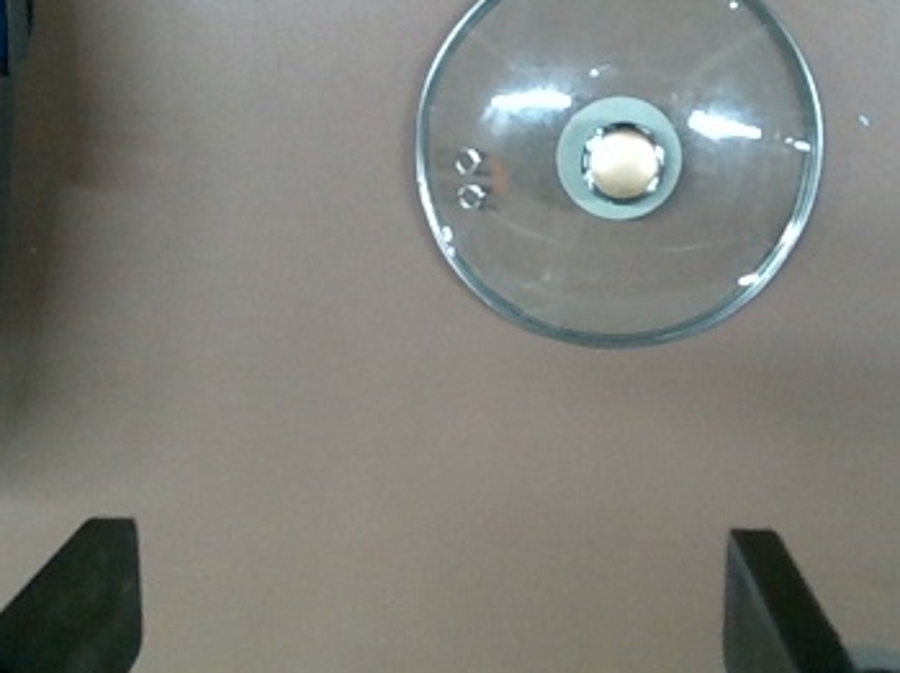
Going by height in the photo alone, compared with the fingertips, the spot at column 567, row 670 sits lower.
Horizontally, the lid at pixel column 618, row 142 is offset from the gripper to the right.
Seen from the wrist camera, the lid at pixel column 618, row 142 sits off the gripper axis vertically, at 0.06 m up.
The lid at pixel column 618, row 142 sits 0.54 m from the camera.
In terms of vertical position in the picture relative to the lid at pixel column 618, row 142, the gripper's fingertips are further down.
